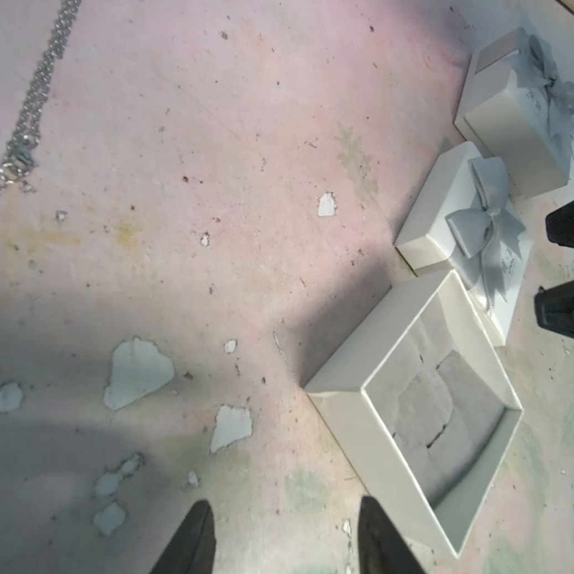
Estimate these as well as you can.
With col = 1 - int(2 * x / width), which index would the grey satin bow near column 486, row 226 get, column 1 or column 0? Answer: Column 0
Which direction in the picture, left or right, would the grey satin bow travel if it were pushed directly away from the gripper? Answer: Right
